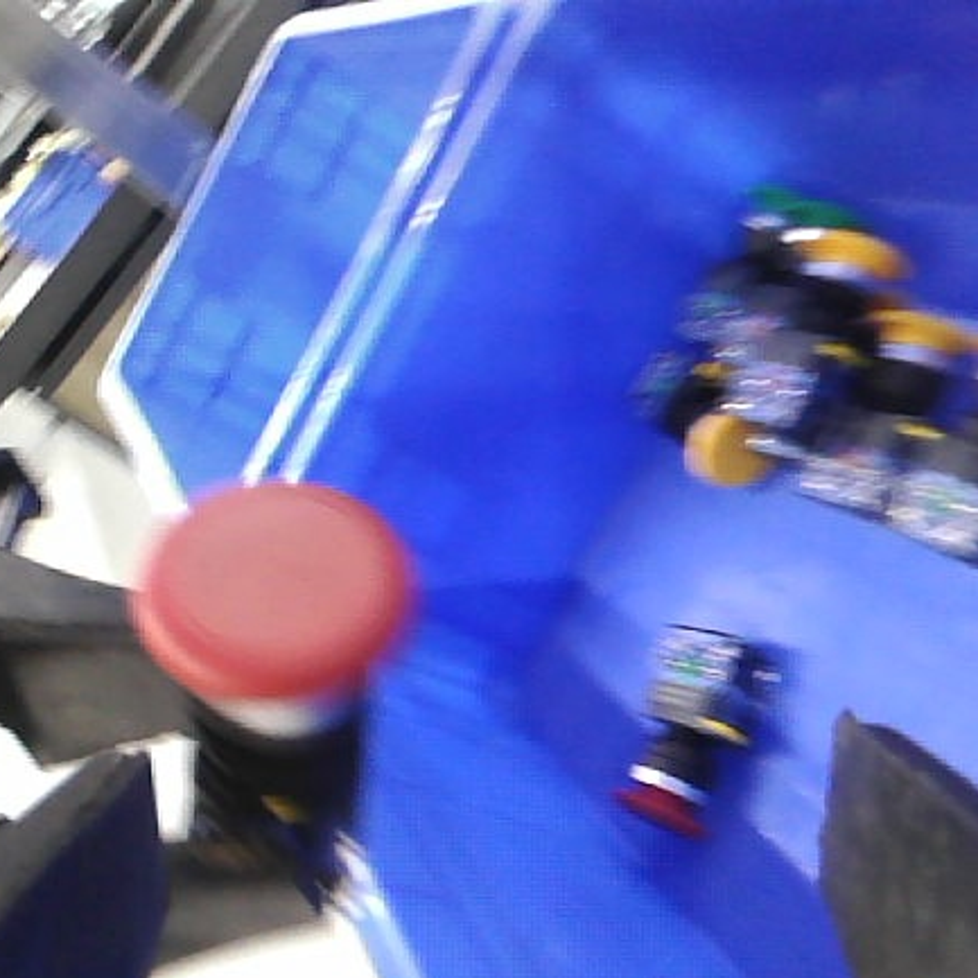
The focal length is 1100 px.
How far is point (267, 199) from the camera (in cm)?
85.1
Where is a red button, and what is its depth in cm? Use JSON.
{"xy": [274, 597], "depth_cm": 15.2}
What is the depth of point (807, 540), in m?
0.430
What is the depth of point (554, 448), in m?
0.532
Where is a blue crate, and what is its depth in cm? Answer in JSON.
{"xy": [418, 328], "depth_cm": 48.5}
